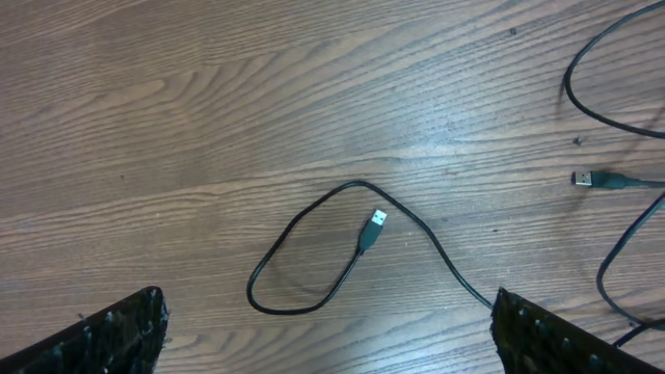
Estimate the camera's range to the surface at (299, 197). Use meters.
It's 0.348 m away.
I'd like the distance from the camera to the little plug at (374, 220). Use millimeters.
That's 328 mm.
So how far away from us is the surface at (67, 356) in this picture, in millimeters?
61 mm.
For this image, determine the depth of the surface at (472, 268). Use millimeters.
Maybe 325 mm.
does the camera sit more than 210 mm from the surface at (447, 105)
yes
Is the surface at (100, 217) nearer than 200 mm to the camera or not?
no
